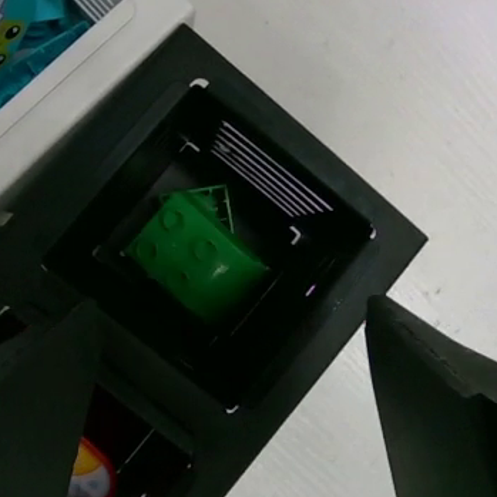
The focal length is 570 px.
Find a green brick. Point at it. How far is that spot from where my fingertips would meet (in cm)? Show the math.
Where the fingertips would meet: pixel (232, 310), depth ≈ 14.9 cm
Green brick: pixel (184, 248), depth ≈ 24.9 cm
Ahead = object depth - fingertip depth = 24.9 - 14.9 = 10.0 cm
Right of the fingertips ≈ -2.5 cm
Down from the fingertips ≈ -1.4 cm
Distance = sqrt(ahead^2 + right^2 + down^2) = sqrt(10.0^2 + (-2.5)^2 + (-1.4)^2) = 10.4 cm
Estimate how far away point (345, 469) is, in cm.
31.6
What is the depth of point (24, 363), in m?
0.101
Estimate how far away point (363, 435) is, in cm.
31.8
